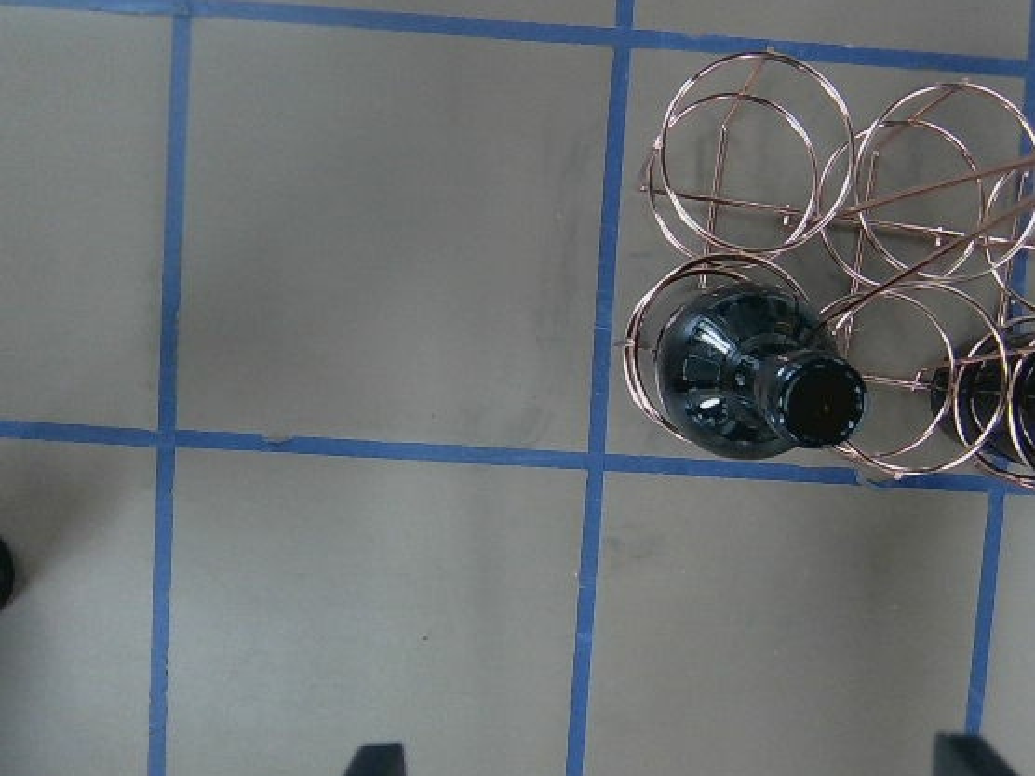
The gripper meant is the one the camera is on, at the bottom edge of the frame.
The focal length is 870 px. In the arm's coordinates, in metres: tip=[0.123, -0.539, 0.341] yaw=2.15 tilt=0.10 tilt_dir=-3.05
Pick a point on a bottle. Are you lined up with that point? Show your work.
Bottle: at (767, 388)
Where the gripper would land: (600, 532)
Offset right in the picture ≈ 0.043 m
Offset up in the picture ≈ 0.071 m
Picture right, in the arm's axes = (cos(yaw), sin(yaw)) = (cos(2.15), sin(2.15)) = (-0.547, 0.837)
Picture up, in the arm's axes = (-sin(yaw), cos(yaw)) = (-0.837, -0.547)
Move = offset right * picture right + offset up * picture up = 0.043 * (-0.547, 0.837) + 0.071 * (-0.837, -0.547) = (-0.083, -0.003) m
Target = tip + move = (0.123, -0.539) + (-0.083, -0.003) = (0.040, -0.542) m
Length of the move = sqrt((-0.083)^2 + (-0.003)^2) = 0.083 m
Lined up (within 0.02 m)? 0.083 >= 0.02, so no
